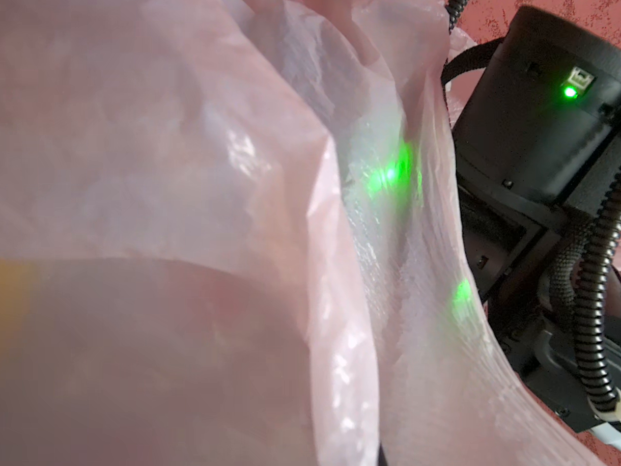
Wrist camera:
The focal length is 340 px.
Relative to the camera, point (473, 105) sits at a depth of 135 mm.
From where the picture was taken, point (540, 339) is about 131 mm away.
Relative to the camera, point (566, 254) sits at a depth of 125 mm.
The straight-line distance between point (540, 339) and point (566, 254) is 35 mm.
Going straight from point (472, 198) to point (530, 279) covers 41 mm.
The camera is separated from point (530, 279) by 134 mm.
